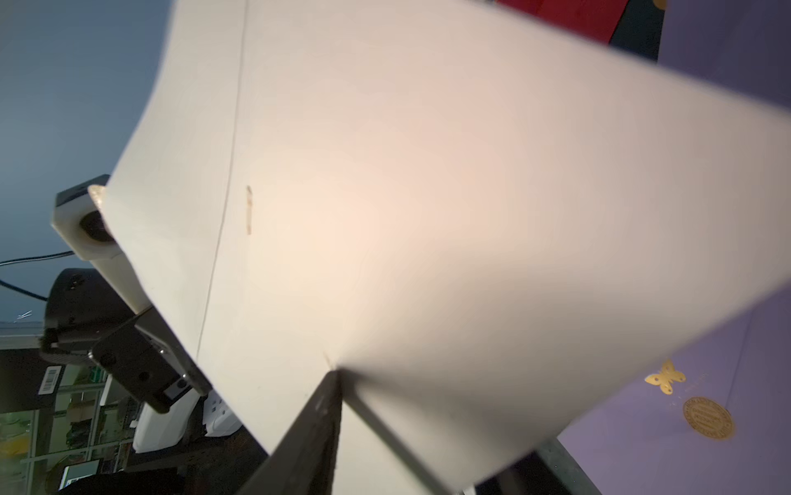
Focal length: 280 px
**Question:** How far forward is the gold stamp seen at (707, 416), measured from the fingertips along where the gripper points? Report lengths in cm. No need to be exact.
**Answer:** 7 centimeters

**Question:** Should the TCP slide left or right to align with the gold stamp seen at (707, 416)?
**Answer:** right

